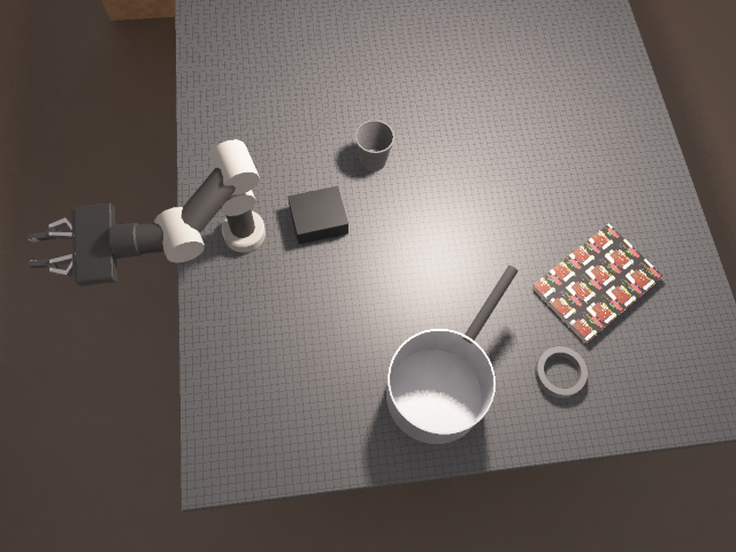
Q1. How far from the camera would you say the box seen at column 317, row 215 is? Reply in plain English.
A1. Along the camera's viewing axis, the box seen at column 317, row 215 is 4.9 ft out.

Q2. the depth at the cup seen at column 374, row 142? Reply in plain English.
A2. Measured from the camera, the cup seen at column 374, row 142 is 5.2 ft away.

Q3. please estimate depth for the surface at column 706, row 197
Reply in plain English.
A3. The distance between the lens and the surface at column 706, row 197 is 8.0 ft.

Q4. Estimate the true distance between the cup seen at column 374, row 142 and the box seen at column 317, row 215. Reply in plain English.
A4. The cup seen at column 374, row 142 and the box seen at column 317, row 215 sit about 0.8 ft from each other.

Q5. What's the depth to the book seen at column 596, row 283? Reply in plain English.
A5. The z-distance from the camera to the book seen at column 596, row 283 is 4.8 ft.

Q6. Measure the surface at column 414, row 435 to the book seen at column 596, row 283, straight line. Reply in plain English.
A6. The straight-line distance between the surface at column 414, row 435 and the book seen at column 596, row 283 is 1.7 ft.

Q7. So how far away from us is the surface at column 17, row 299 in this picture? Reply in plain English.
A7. Relative to the camera, the surface at column 17, row 299 sits at a depth of 7.3 ft.

